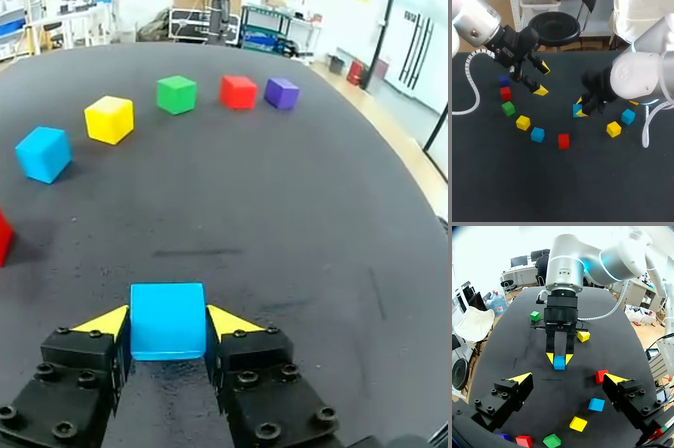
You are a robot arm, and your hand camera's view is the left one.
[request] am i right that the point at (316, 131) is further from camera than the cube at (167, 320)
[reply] Yes
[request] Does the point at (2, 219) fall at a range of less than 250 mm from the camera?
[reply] Yes
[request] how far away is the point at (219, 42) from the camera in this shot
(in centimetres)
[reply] About 199.3 cm
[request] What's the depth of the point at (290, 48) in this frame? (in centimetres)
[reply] About 343.4 cm
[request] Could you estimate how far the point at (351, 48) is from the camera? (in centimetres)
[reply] About 342.0 cm
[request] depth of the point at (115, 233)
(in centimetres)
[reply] About 14.4 cm
